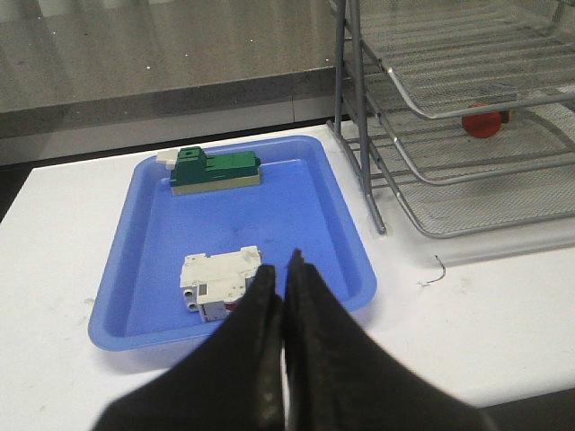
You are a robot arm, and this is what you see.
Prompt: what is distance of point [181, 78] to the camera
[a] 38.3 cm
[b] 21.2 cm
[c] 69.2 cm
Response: c

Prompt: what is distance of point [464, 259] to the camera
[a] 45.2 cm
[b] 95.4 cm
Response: a

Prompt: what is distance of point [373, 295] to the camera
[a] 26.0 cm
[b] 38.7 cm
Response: b

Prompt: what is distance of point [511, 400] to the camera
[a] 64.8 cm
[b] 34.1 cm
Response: b

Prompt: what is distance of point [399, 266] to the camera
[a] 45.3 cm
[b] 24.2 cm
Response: a

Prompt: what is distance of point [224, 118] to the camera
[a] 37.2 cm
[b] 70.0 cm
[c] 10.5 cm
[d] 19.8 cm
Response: b

